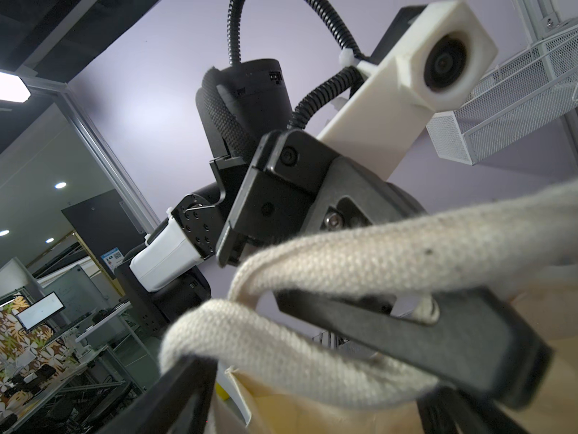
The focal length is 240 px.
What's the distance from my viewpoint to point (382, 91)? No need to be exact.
I'd estimate 4 in.
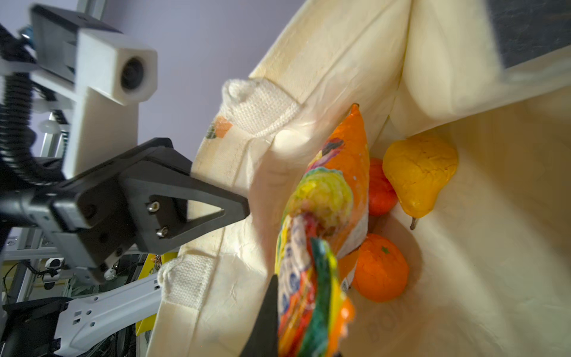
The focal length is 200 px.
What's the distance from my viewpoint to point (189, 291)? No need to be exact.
I'd estimate 6 in.
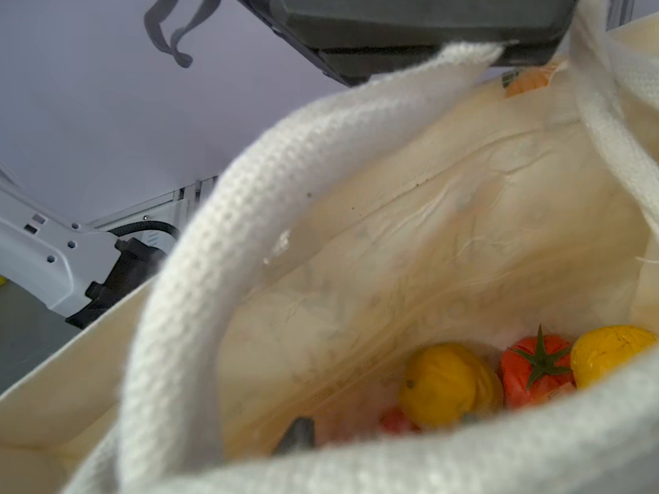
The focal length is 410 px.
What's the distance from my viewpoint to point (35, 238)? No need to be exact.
I'd estimate 14 in.
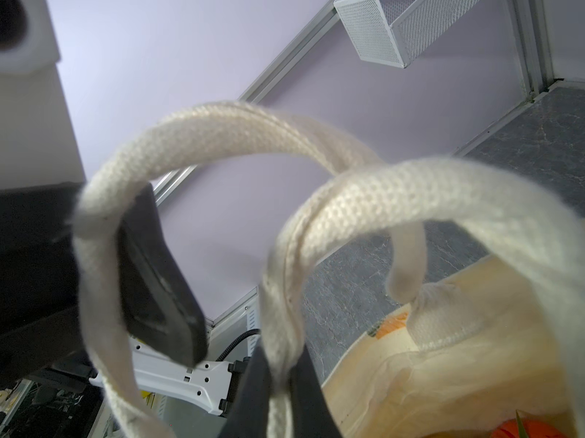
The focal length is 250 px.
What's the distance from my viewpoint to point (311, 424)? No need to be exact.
I'd estimate 2 in.
